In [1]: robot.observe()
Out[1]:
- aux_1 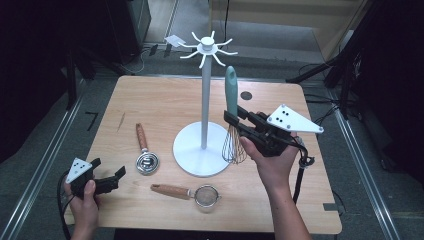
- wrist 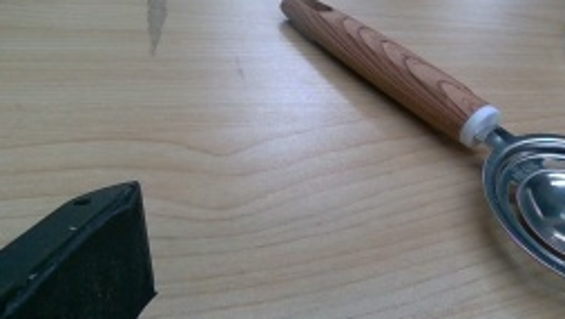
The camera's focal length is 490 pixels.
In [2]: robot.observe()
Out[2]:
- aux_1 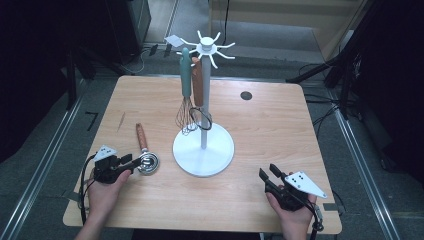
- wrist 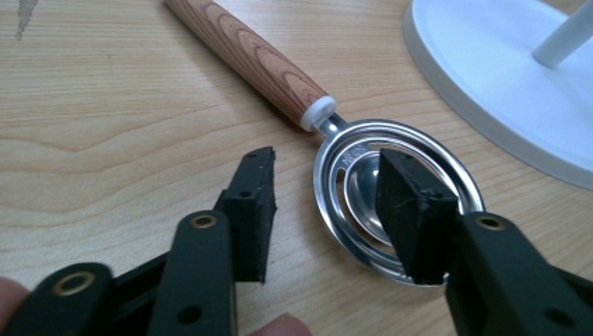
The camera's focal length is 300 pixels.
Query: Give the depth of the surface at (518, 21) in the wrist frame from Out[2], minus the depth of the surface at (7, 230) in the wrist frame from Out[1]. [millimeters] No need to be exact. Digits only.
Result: 100
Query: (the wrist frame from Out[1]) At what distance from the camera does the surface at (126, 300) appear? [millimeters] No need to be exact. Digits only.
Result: 84
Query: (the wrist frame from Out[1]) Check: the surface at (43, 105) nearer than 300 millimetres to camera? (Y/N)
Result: Y
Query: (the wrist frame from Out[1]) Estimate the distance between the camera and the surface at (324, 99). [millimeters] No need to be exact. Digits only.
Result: 202
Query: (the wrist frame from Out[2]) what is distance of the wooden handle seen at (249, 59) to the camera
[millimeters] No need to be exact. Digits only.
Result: 137
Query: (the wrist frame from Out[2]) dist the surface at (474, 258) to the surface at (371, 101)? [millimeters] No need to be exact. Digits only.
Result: 118
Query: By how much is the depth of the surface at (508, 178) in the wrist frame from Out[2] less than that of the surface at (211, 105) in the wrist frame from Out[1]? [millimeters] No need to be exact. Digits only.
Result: 34
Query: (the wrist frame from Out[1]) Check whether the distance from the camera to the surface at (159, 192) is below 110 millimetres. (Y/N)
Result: N
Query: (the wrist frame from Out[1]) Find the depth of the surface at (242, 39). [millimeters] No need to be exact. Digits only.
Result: 231
